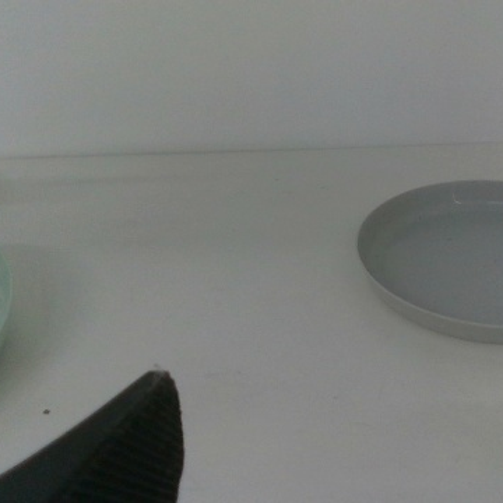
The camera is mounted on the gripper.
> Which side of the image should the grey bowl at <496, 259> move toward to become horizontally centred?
left
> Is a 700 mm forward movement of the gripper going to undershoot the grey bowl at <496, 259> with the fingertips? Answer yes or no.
no
